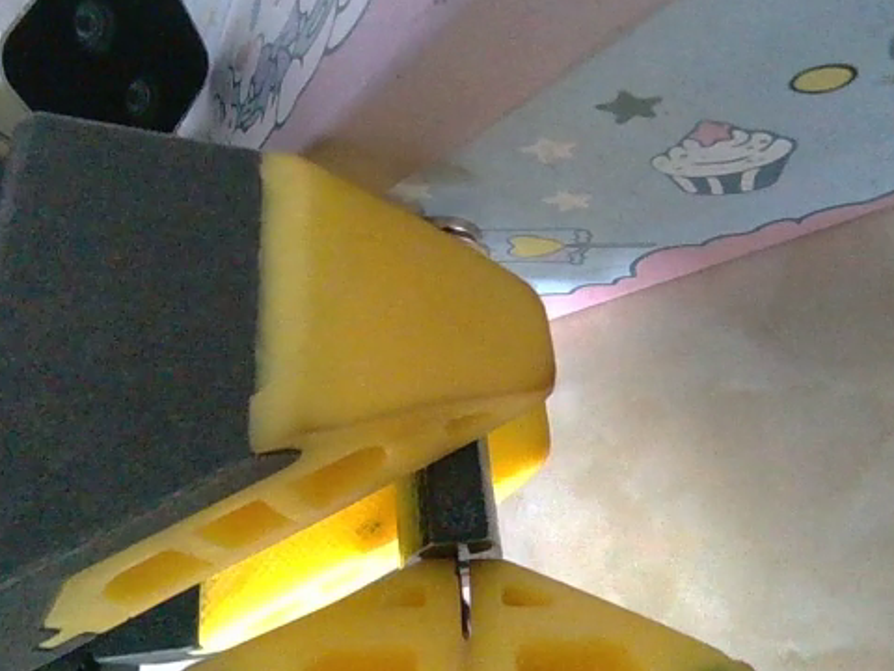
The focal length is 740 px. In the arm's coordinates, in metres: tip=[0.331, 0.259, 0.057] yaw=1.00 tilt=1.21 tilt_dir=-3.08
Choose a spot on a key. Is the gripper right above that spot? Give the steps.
Key: pixel (464, 580)
Spot straight below the gripper: (702, 602)
Error right in the image ≈ 0.010 m, ignoring height (the point only appears left of the landing spot because of the viewpoint)
Error up in the image ≈ 0.001 m
Image right, in the arm's axes = (cos(yaw), sin(yaw)) = (cos(1.00), sin(1.00)) = (0.540, 0.841)
Image up, in the arm's axes = (-sin(yaw), cos(yaw)) = (-0.841, 0.540)
Move = error right × image right + error up × image up = 0.010 × (0.540, 0.841) + 0.001 × (-0.841, 0.540) = (0.005, 0.009) m
Target = tip + move = (0.331, 0.259) + (0.005, 0.009) = (0.336, 0.268) m
Length of the move = √(0.005² + 0.009²) = 0.010 m
Lined up (within 0.02 m)? 0.010 < 0.02, so yes
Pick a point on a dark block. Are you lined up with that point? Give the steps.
Dark block: pixel (457, 500)
Spot straight below the gripper: (702, 602)
Error right in the image ≈ 0.007 m, ignoring height (the point only appears left of the landing spot because of the viewpoint)
Error up in the image ≈ 0.011 m
Image right, in the arm's axes = (cos(yaw), sin(yaw)) = (cos(1.00), sin(1.00)) = (0.540, 0.841)
Image up, in the arm's axes = (-sin(yaw), cos(yaw)) = (-0.841, 0.540)
Move = error right × image right + error up × image up = 0.007 × (0.540, 0.841) + 0.011 × (-0.841, 0.540) = (-0.005, 0.012) m
Target = tip + move = (0.331, 0.259) + (-0.005, 0.012) = (0.326, 0.271) m
Length of the move = √((-0.005)² + 0.012²) = 0.013 m
Lined up (within 0.02 m)? 0.013 < 0.02, so yes
